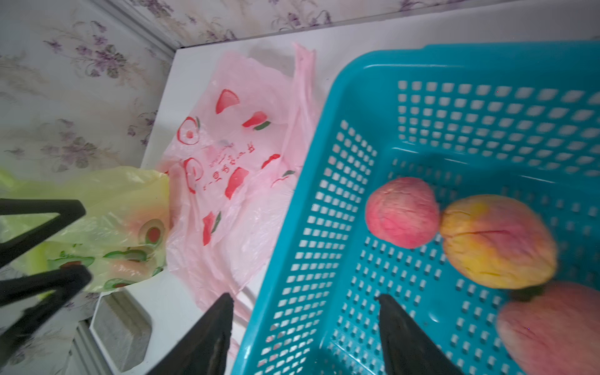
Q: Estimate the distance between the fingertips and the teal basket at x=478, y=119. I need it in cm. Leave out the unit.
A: 18.5
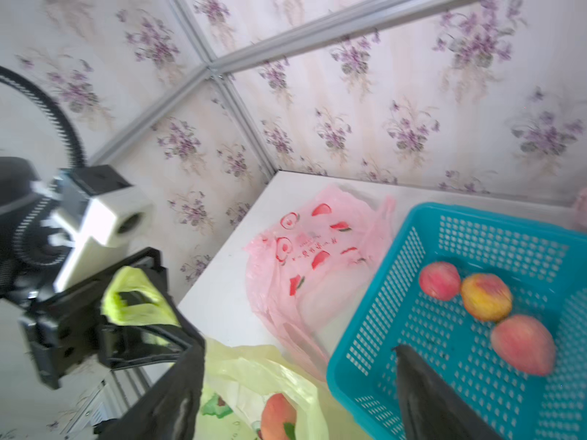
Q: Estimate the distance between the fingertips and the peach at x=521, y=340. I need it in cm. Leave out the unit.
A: 39.9
